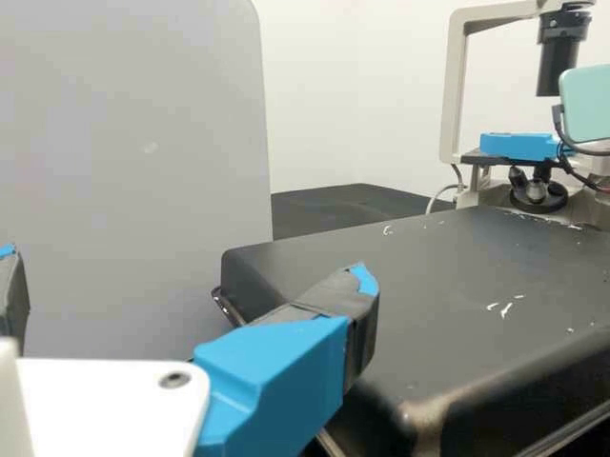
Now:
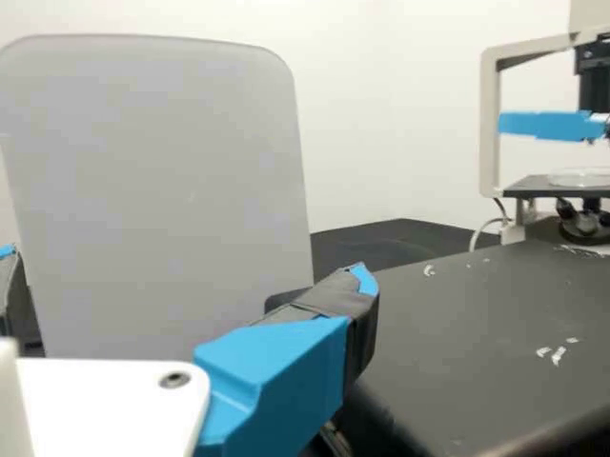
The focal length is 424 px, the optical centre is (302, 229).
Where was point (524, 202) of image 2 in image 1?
[480, 169]
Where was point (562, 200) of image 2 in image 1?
[516, 168]
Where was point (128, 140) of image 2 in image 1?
[76, 76]
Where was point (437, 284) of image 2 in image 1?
[396, 244]
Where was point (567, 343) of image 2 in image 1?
[514, 299]
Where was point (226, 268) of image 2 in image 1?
[184, 222]
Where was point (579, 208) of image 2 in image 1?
[531, 177]
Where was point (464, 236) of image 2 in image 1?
[421, 203]
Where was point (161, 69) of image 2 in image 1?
out of view
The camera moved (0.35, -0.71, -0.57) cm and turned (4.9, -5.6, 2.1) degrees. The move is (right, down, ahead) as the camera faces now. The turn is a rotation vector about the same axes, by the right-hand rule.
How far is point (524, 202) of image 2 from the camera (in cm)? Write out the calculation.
Same point in image 1: (480, 169)
Lens distortion: small
Without the rotation = (480, 169) rotated by (-4.9, 5.6, -2.1) degrees = (527, 196)
Disparity in y = 196 - 202 = -6 px, too small to triangulate
Depth ≈ 66.9 cm
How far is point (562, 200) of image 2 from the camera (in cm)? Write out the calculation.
Same point in image 1: (516, 168)
Lens distortion: small
Without the rotation = (516, 168) rotated by (-4.9, 5.6, -2.1) degrees = (567, 193)
Disparity in y = 193 - 200 = -7 px, too small to triangulate
Depth ≈ 61.9 cm
